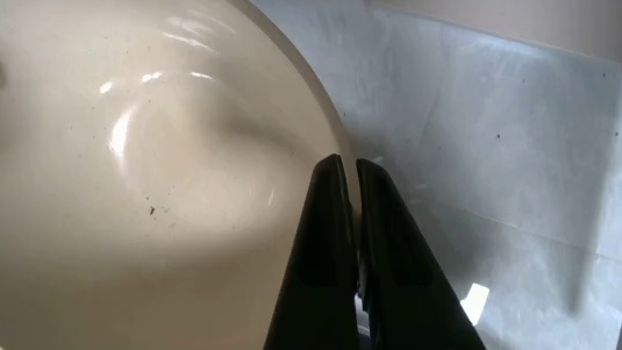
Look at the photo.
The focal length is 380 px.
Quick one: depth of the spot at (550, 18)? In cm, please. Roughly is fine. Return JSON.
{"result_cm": 41}
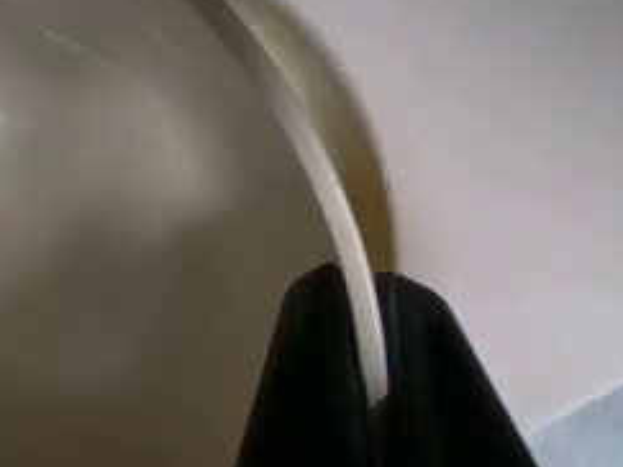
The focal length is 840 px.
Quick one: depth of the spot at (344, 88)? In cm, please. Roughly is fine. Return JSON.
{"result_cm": 19}
